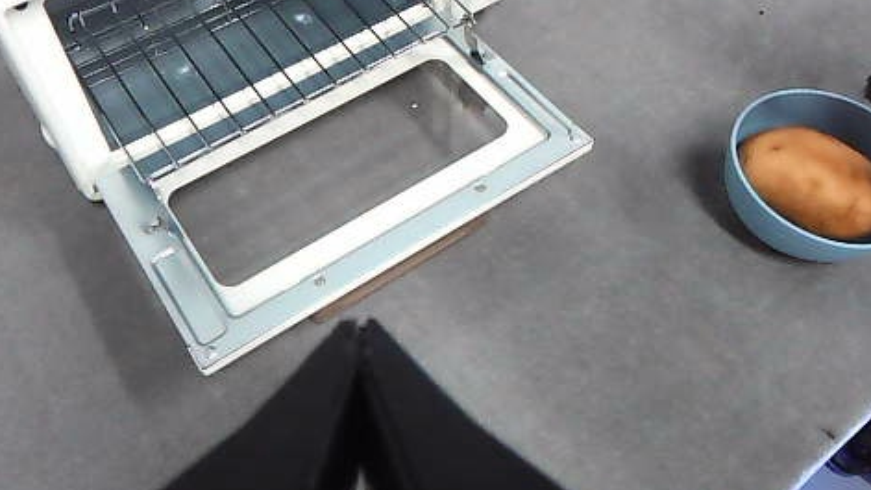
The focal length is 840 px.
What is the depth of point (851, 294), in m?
0.537
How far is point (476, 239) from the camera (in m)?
0.567
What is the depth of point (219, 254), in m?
0.566
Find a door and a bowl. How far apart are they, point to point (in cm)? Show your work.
Door: pixel (529, 148), depth ~ 55.5 cm
Bowl: pixel (818, 254), depth ~ 51.7 cm
Gap across the image ~ 18.1 cm
Depth gap = 55.5 - 51.7 = 3.8 cm
Total distance = sqrt(gap across the image**2 + depth gap**2) = sqrt(18.1**2 + 3.8**2) = 18.5 cm
